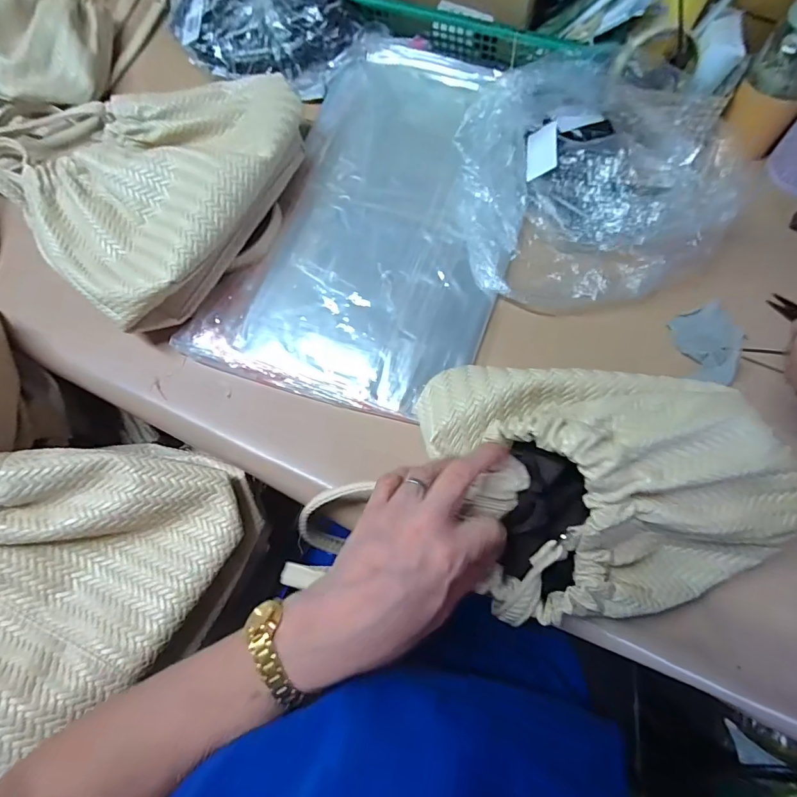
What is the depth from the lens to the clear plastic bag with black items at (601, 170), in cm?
43.7
